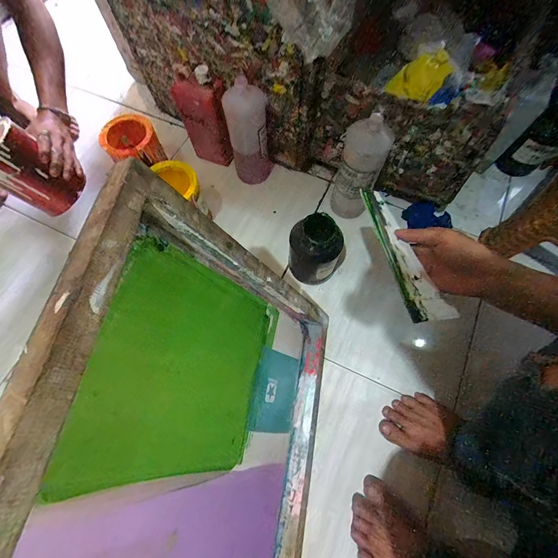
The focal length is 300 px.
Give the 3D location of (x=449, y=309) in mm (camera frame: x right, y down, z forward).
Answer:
(223, 40, 388)

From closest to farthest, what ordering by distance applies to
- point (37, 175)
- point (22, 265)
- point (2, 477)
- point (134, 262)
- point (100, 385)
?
point (2, 477) < point (100, 385) < point (134, 262) < point (37, 175) < point (22, 265)

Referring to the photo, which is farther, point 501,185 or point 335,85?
point 501,185

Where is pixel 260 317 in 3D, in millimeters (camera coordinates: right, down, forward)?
(-28, 59, 452)

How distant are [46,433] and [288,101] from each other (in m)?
0.601

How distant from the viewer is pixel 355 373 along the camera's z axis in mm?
574

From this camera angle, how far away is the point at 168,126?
79.6 centimetres

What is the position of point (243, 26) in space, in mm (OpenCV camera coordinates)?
(-56, -403, 472)

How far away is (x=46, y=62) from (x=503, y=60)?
0.938m

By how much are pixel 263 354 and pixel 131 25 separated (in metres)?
0.677

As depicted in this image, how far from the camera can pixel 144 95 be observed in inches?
33.92

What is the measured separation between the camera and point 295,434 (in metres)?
0.512

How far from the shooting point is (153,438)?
0.286 m

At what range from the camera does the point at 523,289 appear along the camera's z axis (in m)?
0.363

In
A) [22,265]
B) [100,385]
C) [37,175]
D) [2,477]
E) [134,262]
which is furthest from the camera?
[22,265]

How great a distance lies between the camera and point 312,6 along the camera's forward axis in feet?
1.058

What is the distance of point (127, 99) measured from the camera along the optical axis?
2.741 feet

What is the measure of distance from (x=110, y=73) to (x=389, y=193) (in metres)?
0.860

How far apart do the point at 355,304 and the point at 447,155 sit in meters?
0.326

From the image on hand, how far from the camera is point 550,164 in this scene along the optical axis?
67.0cm

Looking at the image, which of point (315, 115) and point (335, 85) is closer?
point (335, 85)

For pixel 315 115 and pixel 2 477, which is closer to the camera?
pixel 2 477

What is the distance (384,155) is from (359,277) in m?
0.243
